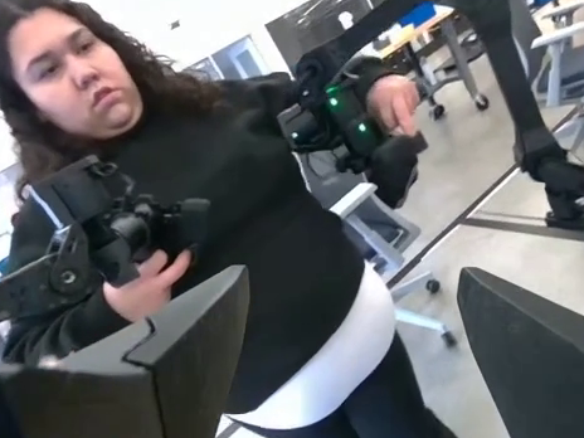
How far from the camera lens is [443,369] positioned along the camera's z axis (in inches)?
62.49

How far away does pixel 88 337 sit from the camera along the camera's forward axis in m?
0.391

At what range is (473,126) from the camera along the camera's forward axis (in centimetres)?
359.7

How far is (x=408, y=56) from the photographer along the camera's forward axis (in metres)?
3.707

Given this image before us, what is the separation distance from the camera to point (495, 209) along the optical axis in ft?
7.645

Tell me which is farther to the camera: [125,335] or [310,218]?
[310,218]

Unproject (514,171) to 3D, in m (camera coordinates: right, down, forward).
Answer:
(1.457, -0.310, 2.578)

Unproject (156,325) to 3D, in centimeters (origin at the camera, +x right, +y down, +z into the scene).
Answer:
(-2.4, 1.9, 7.3)

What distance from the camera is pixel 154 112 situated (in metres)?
0.567

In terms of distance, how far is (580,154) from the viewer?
230.1 cm

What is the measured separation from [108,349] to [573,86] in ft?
8.381

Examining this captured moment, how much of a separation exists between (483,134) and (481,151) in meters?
0.342

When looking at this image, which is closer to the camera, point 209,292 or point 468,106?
point 209,292

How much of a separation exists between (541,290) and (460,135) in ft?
7.530

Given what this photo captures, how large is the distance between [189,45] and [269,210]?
446.6 centimetres

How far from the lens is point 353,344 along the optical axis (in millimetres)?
633

